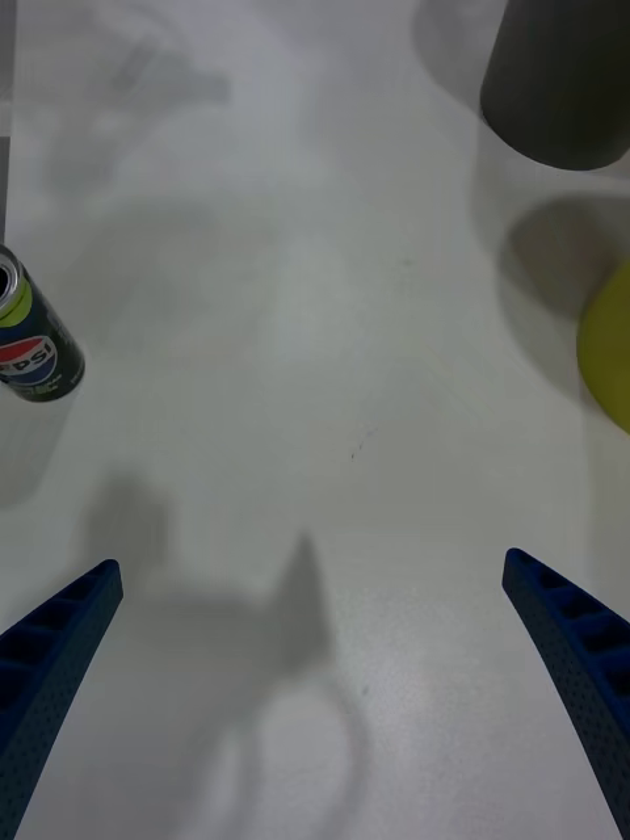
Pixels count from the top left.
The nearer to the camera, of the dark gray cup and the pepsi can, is the pepsi can.
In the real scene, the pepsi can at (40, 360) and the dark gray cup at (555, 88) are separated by 43.9 centimeters, point to point.
